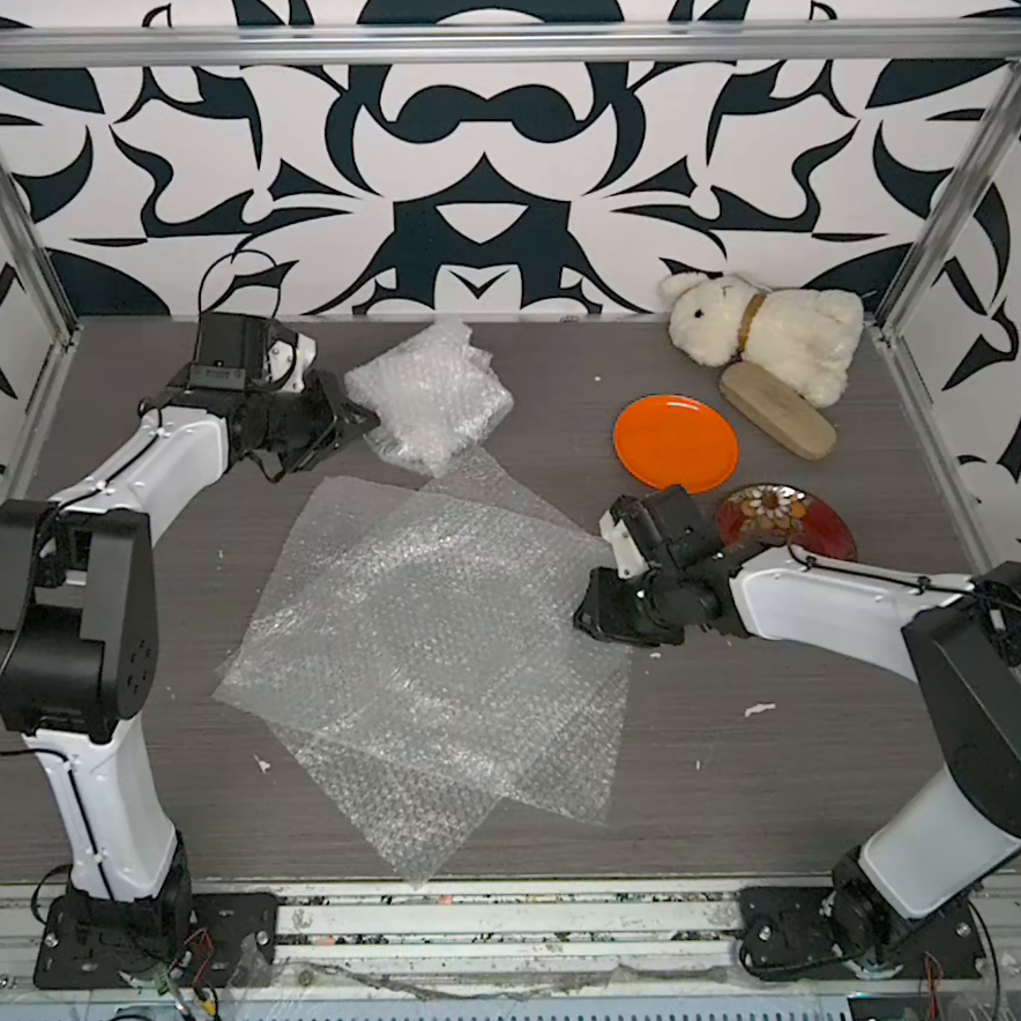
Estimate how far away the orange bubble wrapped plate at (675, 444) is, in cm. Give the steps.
Physical size ≈ 15.3 cm
Edge pixels: (613, 444), (737, 444)
Apparent size = 737 − 613 = 124 px
Focal length ≈ 880 px
Distance = focal length × physical size / apparent size = 880 × 15.3 / 124 = 108.6 cm
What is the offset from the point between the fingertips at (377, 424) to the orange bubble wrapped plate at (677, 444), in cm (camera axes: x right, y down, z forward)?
36.3, 2.7, 14.4
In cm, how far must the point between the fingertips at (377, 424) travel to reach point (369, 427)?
2.6
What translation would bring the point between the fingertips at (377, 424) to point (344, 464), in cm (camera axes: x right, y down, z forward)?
-3.1, 4.1, -3.9
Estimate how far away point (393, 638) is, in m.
0.925
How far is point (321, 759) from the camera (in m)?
0.853
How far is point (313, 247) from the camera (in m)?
1.178
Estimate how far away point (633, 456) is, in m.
1.074
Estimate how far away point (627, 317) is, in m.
1.269
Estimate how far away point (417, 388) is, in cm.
93.0
